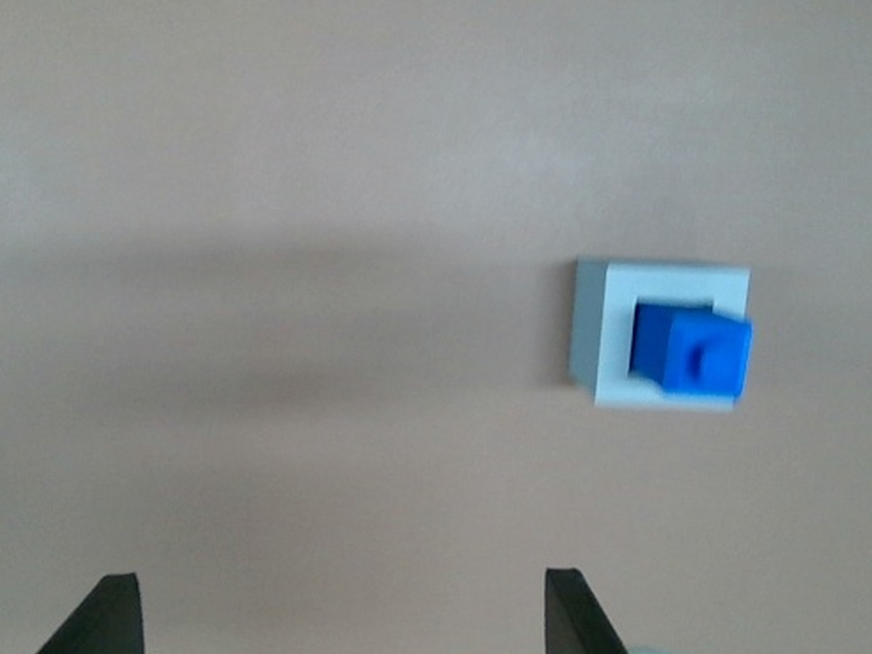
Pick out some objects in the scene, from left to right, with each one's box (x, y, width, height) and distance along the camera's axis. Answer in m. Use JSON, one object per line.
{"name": "light blue box", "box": [569, 257, 181, 154], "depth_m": 0.443}
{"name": "blue block", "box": [631, 303, 122, 98], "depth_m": 0.381}

